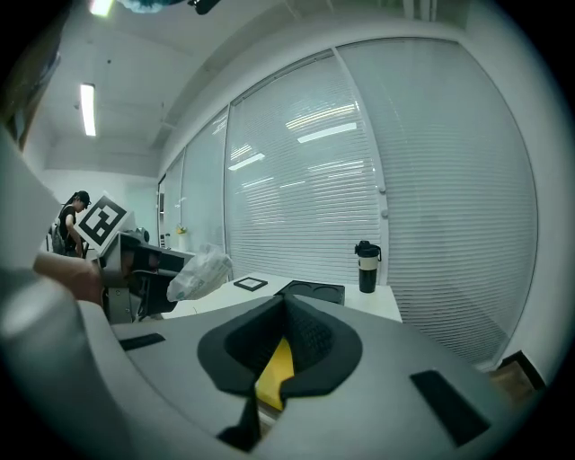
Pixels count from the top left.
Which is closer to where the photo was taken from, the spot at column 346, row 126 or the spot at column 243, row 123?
spot at column 346, row 126
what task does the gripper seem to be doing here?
The task isn't clear from this frame, but a crumpled clear plastic bag is held out over the table on the left, so it may involve handling that bag.
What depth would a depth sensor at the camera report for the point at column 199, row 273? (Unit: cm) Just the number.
13.7
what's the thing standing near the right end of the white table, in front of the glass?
It's a black and cream tumbler with a dark lid.
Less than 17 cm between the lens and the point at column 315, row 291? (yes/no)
no
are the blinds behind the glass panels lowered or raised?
The blinds are lowered, covering the glass panels.
